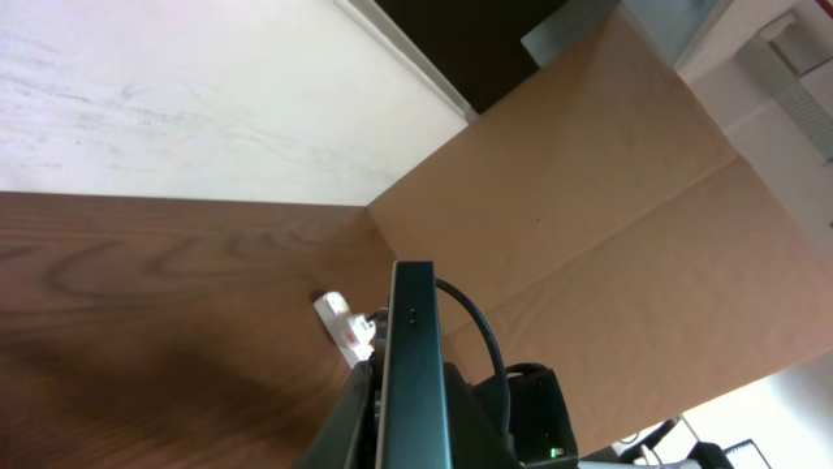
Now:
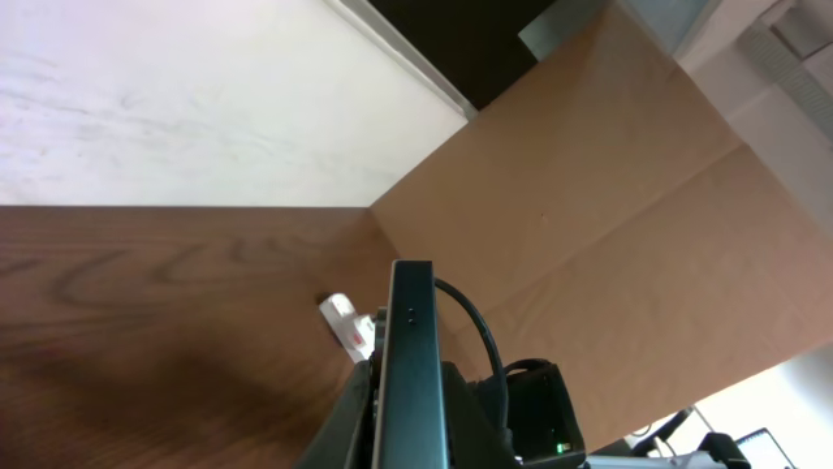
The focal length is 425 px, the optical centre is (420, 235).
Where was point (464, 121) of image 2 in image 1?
[464, 124]
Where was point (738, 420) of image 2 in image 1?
[725, 430]
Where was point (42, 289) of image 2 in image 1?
[35, 277]
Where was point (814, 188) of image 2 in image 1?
[807, 203]
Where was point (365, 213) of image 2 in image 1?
[362, 211]
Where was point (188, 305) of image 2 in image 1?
[182, 298]
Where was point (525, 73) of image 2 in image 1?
[526, 79]
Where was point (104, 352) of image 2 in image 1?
[97, 342]
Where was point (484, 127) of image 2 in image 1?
[485, 130]
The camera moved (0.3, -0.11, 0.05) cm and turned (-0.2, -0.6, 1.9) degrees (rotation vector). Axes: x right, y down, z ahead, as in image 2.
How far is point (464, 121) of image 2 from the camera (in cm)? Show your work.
Match in image 1: (464, 124)
Lens distortion: small
Corrected for the turn = (464, 124) rotated by (0.2, 0.6, -1.9) degrees = (465, 121)
Parallax in x = 465 - 464 = 1 px, too small to triangulate
Depth: about 104.8 cm
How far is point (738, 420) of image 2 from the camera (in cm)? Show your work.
Match in image 1: (725, 430)
Lens distortion: small
Corrected for the turn = (725, 430) rotated by (0.2, 0.6, -1.9) degrees = (738, 419)
Parallax in y = 419 - 420 = -1 px, too small to triangulate
Depth: about 246.2 cm
